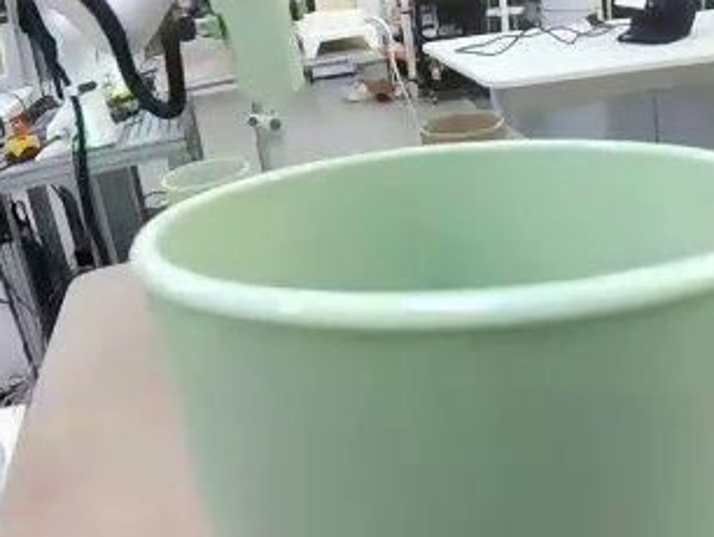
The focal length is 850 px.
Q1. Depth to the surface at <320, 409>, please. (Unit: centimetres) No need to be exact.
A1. I'd estimate 7 cm.

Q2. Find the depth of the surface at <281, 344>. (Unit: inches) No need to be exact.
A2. About 3 in from the camera.

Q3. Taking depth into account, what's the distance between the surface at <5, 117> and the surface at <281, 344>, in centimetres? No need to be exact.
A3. Around 290 cm, point to point.

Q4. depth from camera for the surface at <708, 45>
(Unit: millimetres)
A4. Roughly 1863 mm from the viewpoint.

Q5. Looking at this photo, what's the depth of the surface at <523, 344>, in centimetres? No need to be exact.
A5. Approximately 6 cm.

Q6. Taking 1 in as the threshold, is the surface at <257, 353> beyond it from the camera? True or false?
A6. true

